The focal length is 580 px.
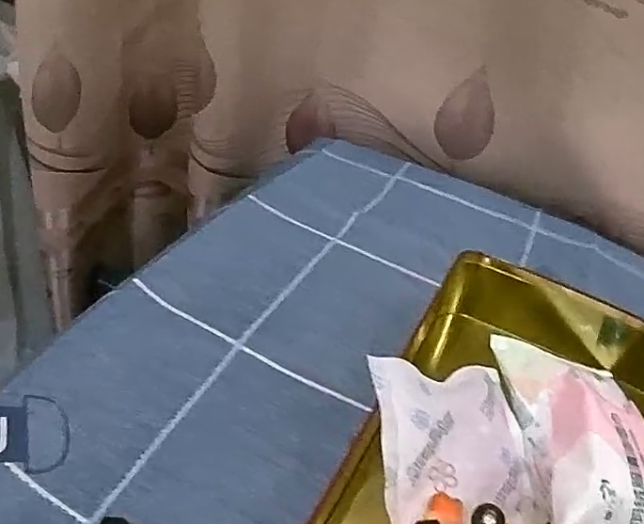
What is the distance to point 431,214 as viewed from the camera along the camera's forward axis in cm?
46.1

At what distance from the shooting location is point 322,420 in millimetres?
276

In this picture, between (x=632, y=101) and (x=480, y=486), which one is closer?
(x=480, y=486)

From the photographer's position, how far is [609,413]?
0.814 ft

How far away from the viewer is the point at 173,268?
13.55 inches

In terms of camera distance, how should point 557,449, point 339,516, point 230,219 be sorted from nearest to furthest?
point 339,516 < point 557,449 < point 230,219

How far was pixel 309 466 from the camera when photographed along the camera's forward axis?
252 millimetres

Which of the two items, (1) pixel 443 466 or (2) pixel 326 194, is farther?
(2) pixel 326 194

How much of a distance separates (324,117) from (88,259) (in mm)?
330

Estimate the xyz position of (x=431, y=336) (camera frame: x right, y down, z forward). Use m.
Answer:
(0.056, 0.036, 0.286)

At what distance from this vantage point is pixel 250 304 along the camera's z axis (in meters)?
0.335

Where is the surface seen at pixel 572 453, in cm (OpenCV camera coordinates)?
(11.4, 8.1, 23.1)

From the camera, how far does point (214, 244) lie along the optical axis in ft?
1.223

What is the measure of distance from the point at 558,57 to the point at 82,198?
496 mm

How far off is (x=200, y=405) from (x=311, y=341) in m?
0.077

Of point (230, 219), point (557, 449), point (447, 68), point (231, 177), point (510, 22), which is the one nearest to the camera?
point (557, 449)

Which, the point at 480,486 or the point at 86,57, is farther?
the point at 86,57

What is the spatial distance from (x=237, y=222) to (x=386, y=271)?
107 mm

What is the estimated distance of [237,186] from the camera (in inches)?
22.92

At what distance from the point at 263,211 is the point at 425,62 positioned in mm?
207

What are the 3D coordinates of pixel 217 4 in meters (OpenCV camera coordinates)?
(-0.085, -0.229, 0.466)

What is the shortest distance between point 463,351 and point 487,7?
0.293 meters

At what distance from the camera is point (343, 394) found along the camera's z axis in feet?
0.961
